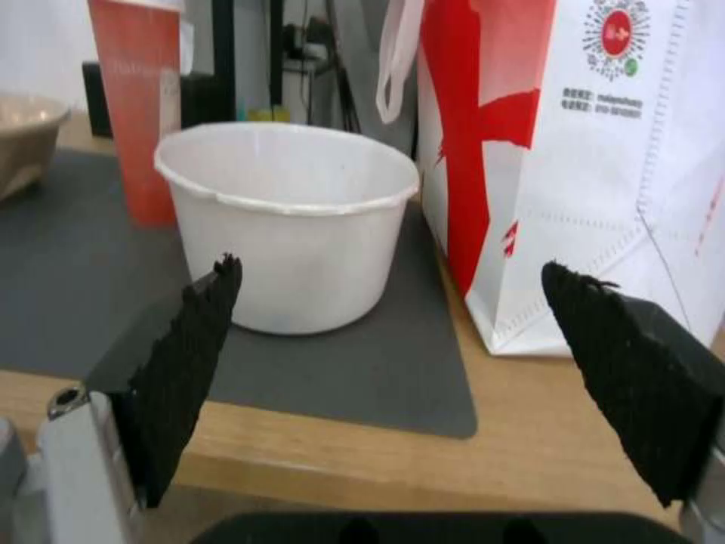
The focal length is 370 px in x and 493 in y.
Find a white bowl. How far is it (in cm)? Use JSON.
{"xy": [291, 223], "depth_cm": 24.1}
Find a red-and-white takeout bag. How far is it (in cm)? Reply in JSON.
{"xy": [573, 167], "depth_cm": 25.5}
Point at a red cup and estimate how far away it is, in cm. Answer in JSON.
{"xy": [135, 106], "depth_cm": 36.4}
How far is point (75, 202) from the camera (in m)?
0.418
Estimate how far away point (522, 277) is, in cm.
28.4
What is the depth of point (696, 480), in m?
0.074
